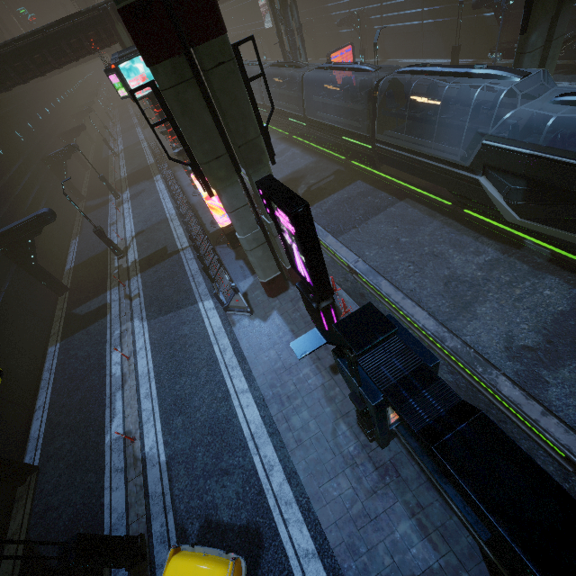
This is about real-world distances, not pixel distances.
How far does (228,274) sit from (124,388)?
6775 mm

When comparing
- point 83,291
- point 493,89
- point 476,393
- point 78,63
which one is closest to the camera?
point 476,393

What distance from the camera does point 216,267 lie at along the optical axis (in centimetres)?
1545

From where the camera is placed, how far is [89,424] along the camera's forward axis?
11.7 metres

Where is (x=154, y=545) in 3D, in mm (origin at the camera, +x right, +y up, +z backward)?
(-3854, -7435, -8305)

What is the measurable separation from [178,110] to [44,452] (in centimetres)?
1371

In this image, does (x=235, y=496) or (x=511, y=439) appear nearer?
(x=511, y=439)

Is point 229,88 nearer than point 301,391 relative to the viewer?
Yes

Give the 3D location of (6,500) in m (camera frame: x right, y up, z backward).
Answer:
(-10.13, -7.67, -10.38)

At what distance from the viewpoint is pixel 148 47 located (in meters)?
6.82

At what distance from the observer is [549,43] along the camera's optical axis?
12.2m

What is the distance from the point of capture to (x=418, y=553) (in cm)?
667

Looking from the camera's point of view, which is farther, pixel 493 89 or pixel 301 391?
pixel 493 89

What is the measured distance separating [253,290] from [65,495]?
1025cm

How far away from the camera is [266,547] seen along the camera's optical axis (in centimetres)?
753

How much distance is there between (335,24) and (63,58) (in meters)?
34.8

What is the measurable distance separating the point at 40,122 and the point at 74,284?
94.8 ft

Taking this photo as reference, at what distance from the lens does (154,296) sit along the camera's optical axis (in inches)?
640

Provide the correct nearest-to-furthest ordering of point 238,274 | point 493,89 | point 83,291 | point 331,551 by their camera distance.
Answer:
point 331,551 < point 238,274 < point 83,291 < point 493,89

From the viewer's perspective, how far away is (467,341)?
10.7m

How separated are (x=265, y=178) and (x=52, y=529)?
42.9 ft

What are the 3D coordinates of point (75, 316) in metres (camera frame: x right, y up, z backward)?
(-12.75, -1.70, -17.25)

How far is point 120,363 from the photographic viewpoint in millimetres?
13602
